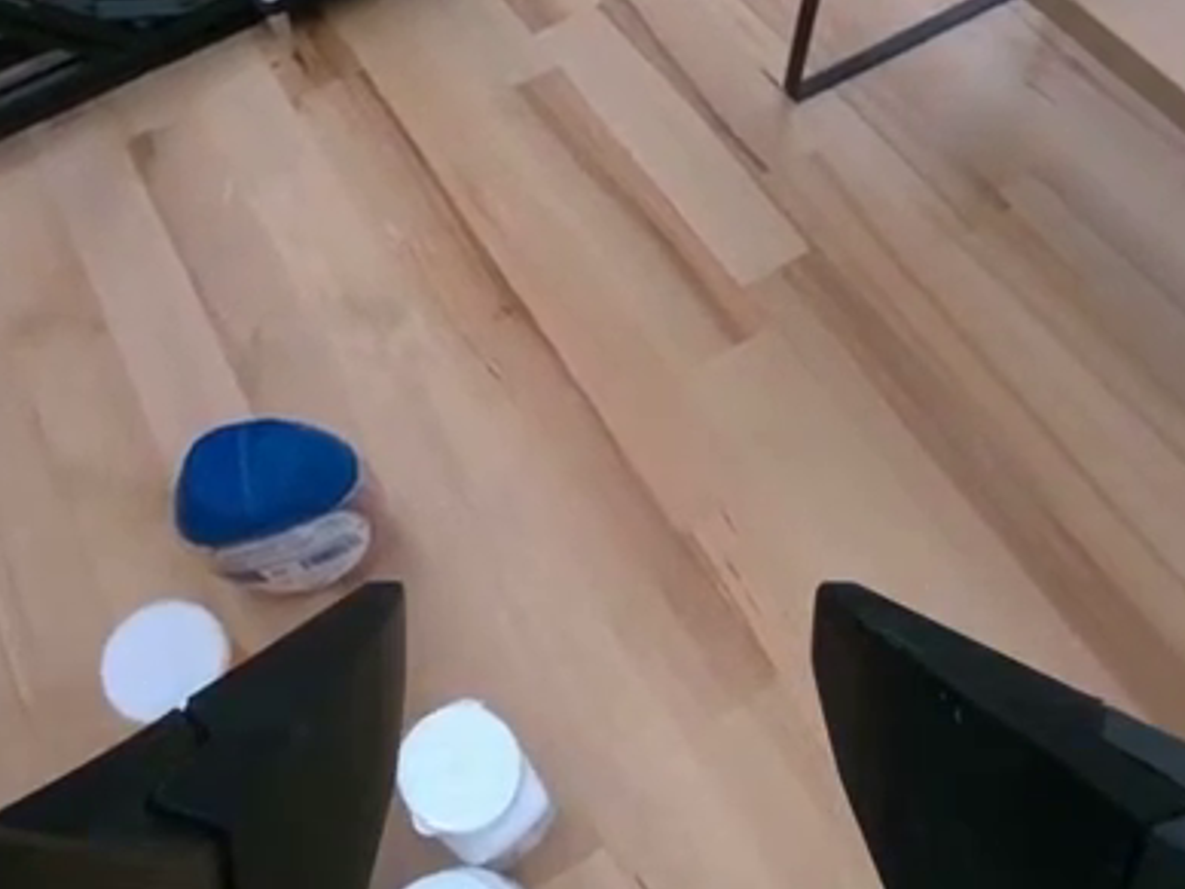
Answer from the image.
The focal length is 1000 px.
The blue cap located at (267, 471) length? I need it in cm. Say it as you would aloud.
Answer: seven centimetres
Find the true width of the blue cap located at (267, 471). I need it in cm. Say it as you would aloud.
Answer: four centimetres
